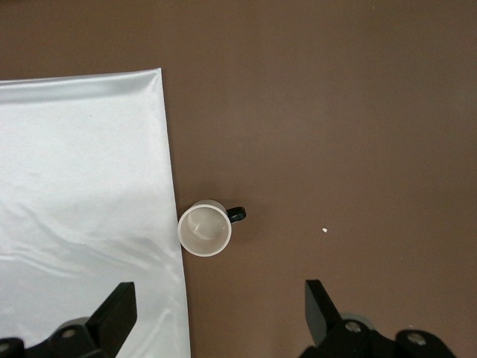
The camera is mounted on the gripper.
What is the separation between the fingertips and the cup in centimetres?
About 42.8cm.
